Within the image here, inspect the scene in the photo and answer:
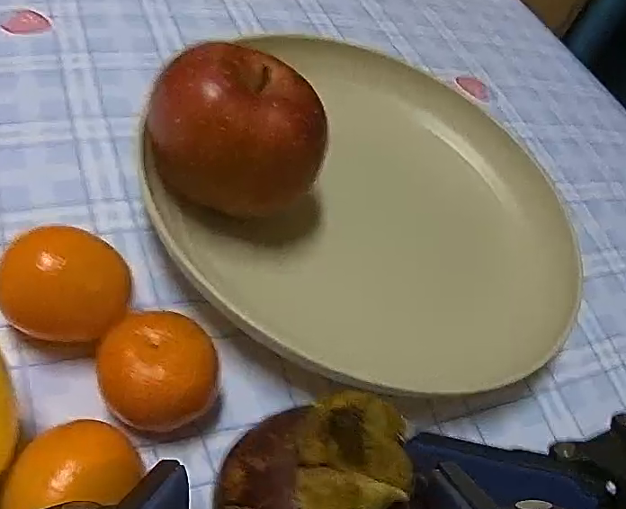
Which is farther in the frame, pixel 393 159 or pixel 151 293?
pixel 393 159

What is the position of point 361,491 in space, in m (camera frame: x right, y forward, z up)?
(0.011, 0.141, -0.052)

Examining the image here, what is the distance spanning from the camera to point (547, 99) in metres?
0.460

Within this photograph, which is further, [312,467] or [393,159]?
[393,159]

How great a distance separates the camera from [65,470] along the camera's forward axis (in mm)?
153

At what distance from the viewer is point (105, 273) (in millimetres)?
205

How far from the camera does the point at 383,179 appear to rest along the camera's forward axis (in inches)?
12.55

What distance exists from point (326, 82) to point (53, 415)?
0.704ft

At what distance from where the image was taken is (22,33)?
31.1 centimetres

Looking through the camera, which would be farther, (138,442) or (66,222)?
(66,222)

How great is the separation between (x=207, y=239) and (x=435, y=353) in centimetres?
10.0

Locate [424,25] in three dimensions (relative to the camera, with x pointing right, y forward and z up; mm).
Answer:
(80, 463, 166)

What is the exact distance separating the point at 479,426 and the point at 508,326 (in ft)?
0.161

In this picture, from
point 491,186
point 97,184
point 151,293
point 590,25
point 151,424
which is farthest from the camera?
point 590,25

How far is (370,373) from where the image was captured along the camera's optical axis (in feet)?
0.770

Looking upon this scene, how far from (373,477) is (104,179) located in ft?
0.583

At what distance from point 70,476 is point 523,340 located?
0.189 m

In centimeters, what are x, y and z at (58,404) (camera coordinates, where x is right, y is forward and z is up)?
(-8.2, 20.3, -4.7)

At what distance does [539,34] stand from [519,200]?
274mm

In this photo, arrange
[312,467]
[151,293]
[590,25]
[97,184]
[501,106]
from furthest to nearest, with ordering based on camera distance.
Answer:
[590,25]
[501,106]
[97,184]
[151,293]
[312,467]

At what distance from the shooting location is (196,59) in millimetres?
246

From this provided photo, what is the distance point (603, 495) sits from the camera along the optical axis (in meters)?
0.185

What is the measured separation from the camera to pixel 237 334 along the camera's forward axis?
244mm
